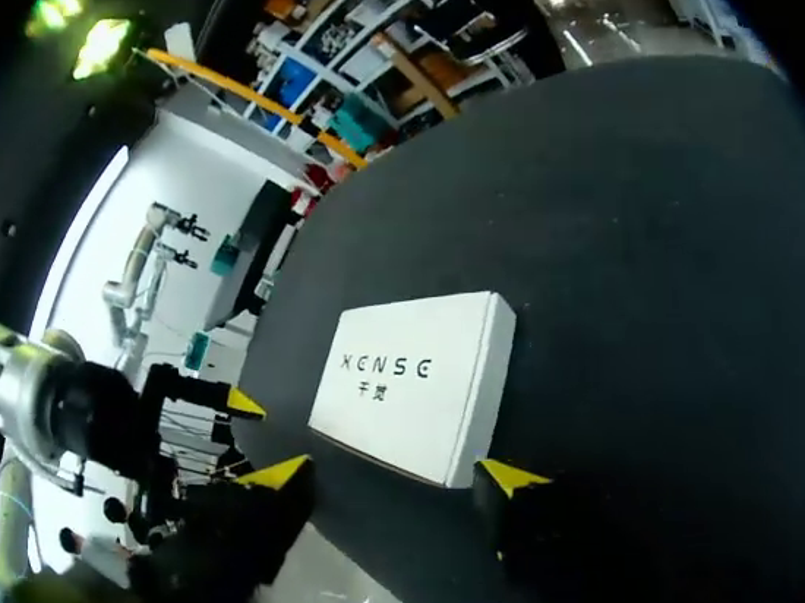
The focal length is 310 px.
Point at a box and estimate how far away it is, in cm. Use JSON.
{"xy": [414, 381], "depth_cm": 24.4}
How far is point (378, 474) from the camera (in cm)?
29.0
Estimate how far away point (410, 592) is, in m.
0.205
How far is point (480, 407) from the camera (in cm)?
20.5
